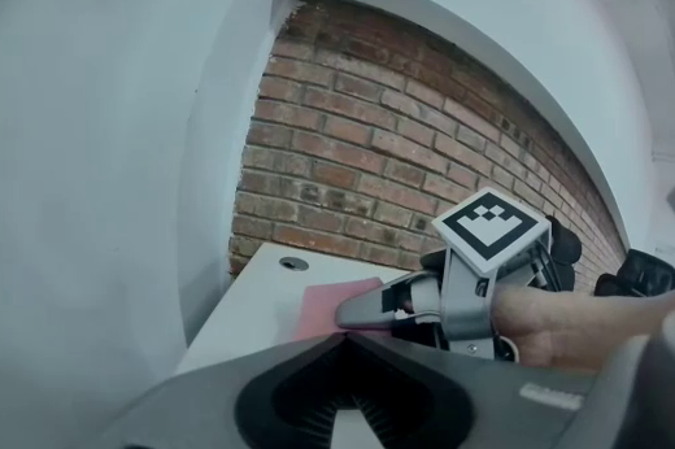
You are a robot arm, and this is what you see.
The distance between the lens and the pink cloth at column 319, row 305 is 20.9 centimetres.
